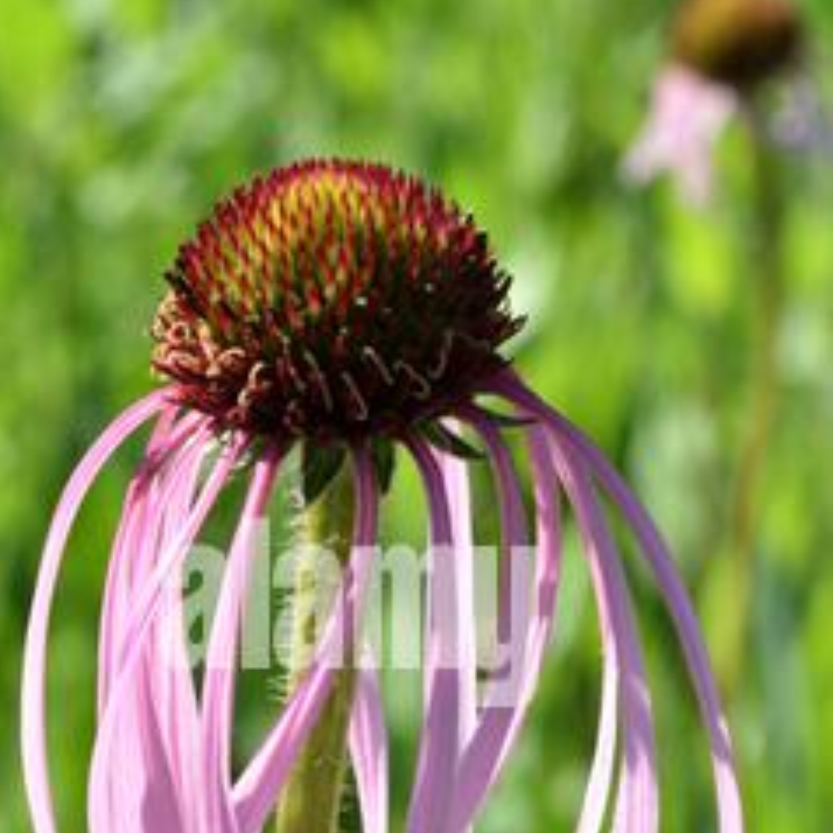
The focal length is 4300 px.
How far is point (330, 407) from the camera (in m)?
0.367
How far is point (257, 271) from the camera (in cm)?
38.6
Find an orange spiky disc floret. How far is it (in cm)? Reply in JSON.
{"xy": [334, 306], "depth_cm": 38.0}
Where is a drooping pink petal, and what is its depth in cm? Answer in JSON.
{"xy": [705, 698], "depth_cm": 35.2}
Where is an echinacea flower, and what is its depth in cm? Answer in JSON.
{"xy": [344, 383], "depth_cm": 36.9}
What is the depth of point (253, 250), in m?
0.384
